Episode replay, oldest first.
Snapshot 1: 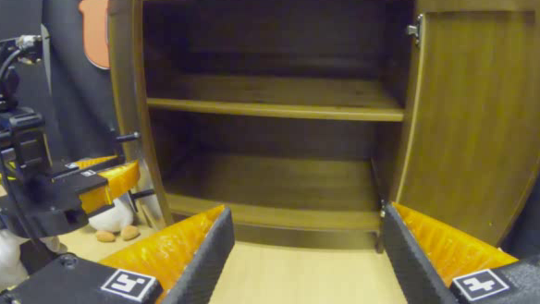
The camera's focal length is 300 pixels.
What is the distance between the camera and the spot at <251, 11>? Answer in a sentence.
The camera's distance to the spot at <251, 11> comes out to 0.682 metres.
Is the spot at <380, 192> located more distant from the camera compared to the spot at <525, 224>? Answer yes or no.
no
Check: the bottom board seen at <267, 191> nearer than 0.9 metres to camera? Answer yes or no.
yes
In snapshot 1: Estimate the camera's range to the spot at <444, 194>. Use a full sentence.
The camera sees the spot at <444, 194> at a depth of 0.312 metres.
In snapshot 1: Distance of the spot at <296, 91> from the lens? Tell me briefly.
The spot at <296, 91> is at a depth of 0.561 metres.
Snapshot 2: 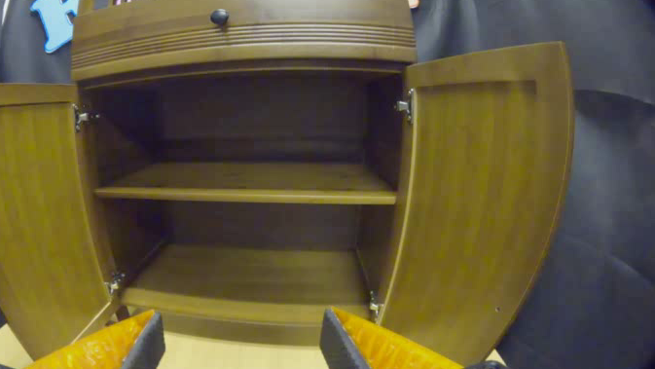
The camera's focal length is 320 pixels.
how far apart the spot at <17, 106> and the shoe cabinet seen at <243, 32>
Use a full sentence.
Between the spot at <17, 106> and the shoe cabinet seen at <243, 32>, the distance is 0.333 metres.
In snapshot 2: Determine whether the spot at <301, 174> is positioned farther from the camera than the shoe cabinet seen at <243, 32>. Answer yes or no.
yes
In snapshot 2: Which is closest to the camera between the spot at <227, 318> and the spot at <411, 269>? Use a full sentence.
The spot at <227, 318> and the spot at <411, 269> differ in depth, and the closer of them is the spot at <411, 269>.
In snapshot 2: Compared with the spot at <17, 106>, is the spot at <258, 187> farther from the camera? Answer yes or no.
yes
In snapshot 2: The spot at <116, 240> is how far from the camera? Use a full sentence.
The camera sees the spot at <116, 240> at a depth of 0.501 metres.
